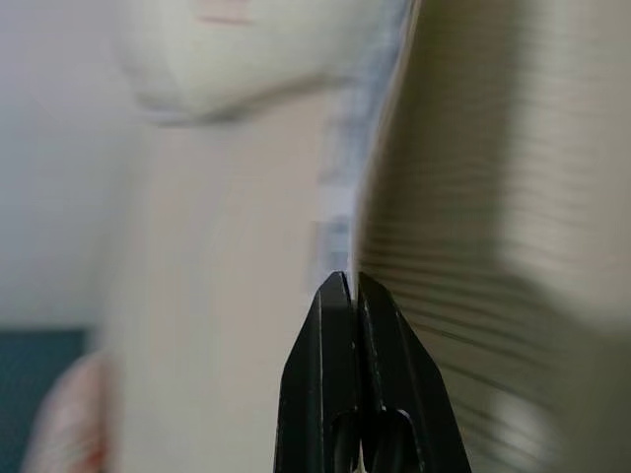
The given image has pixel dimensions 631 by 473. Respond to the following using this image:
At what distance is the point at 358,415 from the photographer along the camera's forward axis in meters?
0.066

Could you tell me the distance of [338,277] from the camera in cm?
9.7

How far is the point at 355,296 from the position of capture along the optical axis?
0.296 ft

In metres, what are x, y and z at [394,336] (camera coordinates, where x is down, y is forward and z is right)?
(0.020, 0.076, 0.015)

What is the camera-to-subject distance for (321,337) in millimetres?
77

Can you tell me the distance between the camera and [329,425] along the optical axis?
2.45 inches

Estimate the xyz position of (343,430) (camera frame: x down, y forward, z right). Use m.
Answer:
(0.032, 0.065, 0.004)

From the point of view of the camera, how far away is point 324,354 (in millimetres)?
73

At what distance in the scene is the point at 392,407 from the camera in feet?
0.211

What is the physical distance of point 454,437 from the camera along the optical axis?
0.206ft

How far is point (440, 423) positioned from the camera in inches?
2.52

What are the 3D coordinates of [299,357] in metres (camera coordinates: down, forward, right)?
(0.023, 0.075, -0.003)
